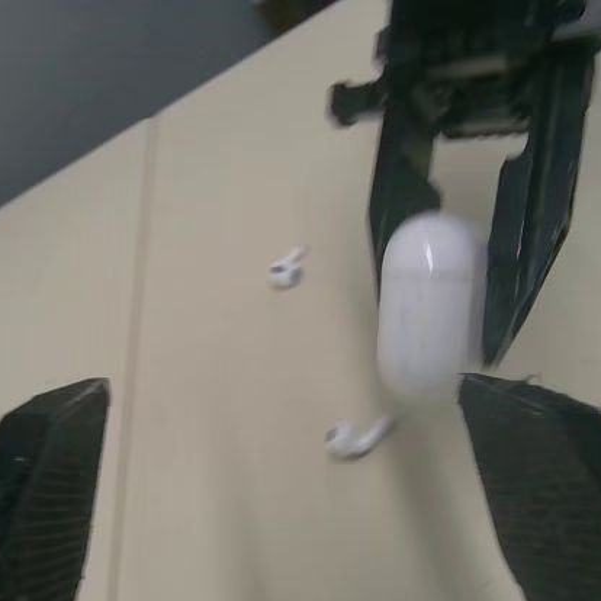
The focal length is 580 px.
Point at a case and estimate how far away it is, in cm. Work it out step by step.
Position in the image: (431, 305)
Endpoints: (379, 302), (483, 310)
Apparent span = √((483 − 379)² + (310 − 302)²) = 104 px
Real span ≈ 2.4 cm
Distance from the camera = focal length × real span / apparent span = 580 × 2.4 / 104 = 13.4 cm
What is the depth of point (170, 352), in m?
0.34
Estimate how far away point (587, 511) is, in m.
0.07
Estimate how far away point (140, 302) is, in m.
0.39
